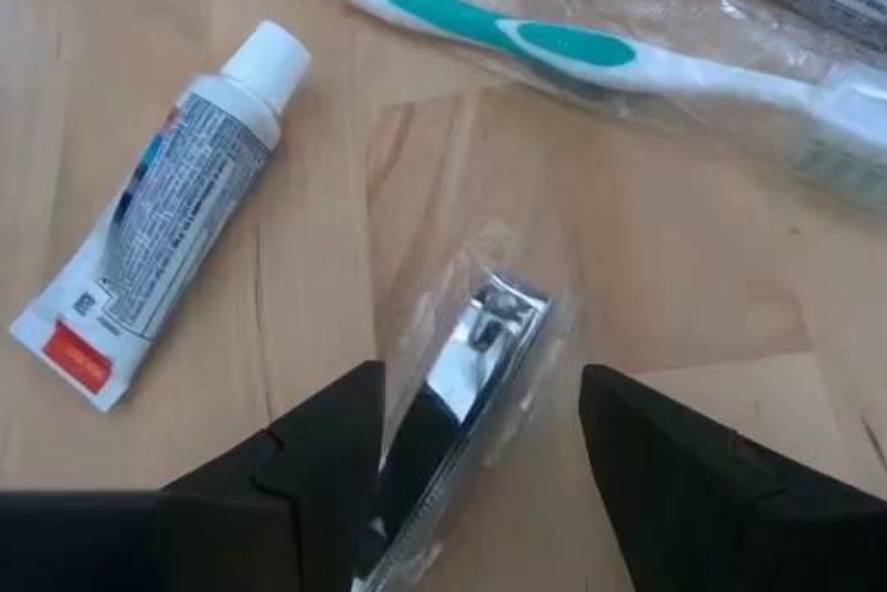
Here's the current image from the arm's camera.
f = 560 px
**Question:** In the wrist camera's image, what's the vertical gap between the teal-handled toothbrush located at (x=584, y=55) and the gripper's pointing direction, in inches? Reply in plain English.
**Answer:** Approximately 2.4 in up.

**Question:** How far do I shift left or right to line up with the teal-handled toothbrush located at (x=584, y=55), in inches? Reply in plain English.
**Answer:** Roughly 0.9 in to the right for the teal-handled toothbrush located at (x=584, y=55).

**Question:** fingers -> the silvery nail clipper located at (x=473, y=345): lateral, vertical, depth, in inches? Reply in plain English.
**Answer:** Go 0.2 in to the left, 0.2 in up and 0.4 in forward.

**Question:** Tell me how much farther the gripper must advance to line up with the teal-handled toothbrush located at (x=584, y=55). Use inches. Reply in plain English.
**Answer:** 1.8 in or so.

